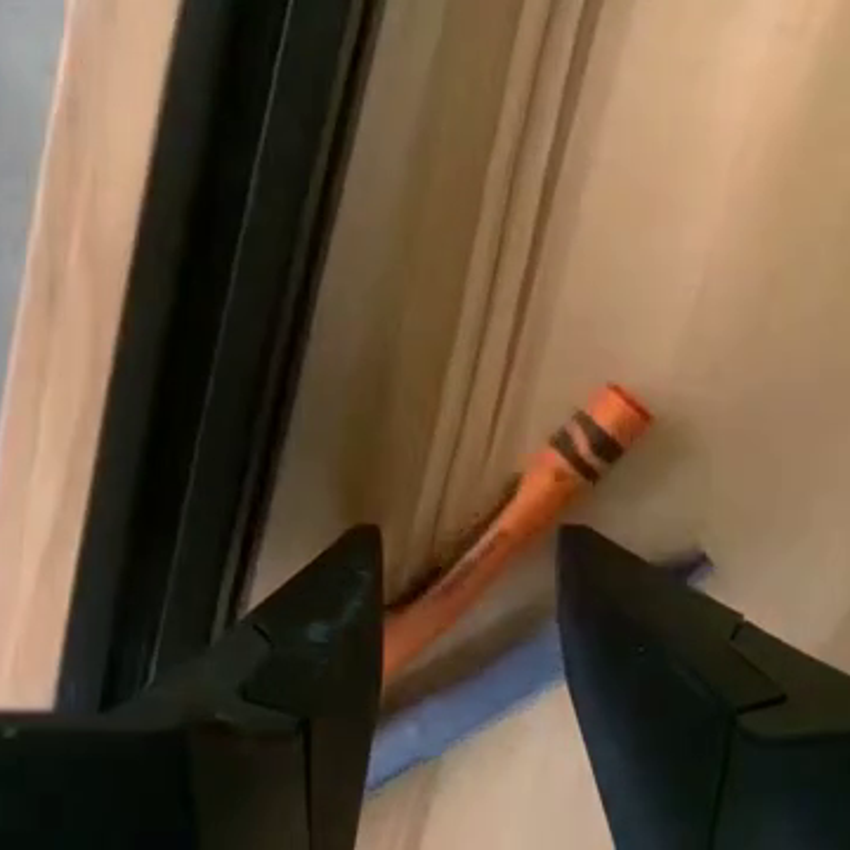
[request] Give me the side offset to the orange crayon at (x=541, y=492), measured from the fingertips.
[reply] From here, 0.9 centimetres right.
[request] Where does the orange crayon at (x=541, y=492) lie vertically with respect to the gripper's line of approach, according to the wrist camera?
[reply] You need 1.0 centimetres up.
[request] What distance is the orange crayon at (x=541, y=492) from the camera at?
[reply] Maybe 10.9 centimetres.
